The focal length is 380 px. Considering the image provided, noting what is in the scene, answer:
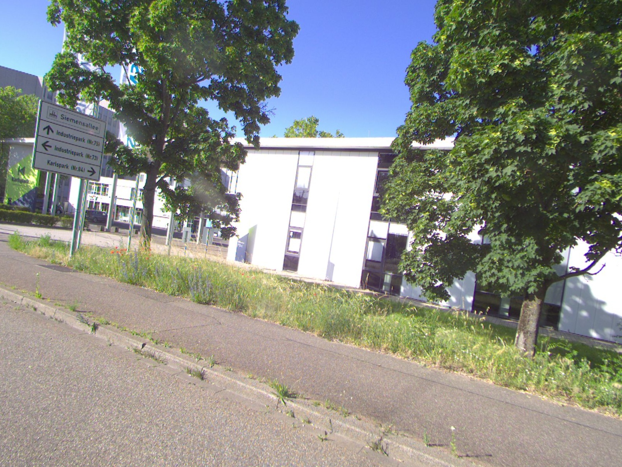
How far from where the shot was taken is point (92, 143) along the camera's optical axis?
36.9ft

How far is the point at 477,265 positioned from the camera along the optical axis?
29.8 ft

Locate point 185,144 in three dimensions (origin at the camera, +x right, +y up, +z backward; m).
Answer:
(-4.38, 2.97, -13.27)

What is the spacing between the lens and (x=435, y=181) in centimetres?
972

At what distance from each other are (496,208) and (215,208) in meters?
10.5

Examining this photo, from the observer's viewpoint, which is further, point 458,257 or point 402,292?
point 402,292

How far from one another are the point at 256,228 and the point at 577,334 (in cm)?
1838

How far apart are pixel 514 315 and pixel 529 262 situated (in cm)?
1254

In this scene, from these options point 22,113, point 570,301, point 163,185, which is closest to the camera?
point 163,185

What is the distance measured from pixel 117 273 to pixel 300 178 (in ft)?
53.9

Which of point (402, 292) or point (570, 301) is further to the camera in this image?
point (402, 292)

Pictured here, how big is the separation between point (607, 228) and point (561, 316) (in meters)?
13.8

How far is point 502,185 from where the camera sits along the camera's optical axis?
20.7ft

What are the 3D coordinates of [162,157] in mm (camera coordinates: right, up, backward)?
(-5234, 2575, -13372)

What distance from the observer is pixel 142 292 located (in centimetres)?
797

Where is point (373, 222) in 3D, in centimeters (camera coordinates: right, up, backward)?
(357, 62, -2217)

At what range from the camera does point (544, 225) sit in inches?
251

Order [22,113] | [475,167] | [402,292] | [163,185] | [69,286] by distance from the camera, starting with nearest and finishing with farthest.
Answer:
[475,167] → [69,286] → [163,185] → [402,292] → [22,113]

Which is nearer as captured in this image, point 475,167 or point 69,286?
point 475,167

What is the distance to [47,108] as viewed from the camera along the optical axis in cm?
1017

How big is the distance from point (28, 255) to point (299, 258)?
15.0 metres

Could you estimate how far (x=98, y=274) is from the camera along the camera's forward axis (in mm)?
9623

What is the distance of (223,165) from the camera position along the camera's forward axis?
14.1 metres
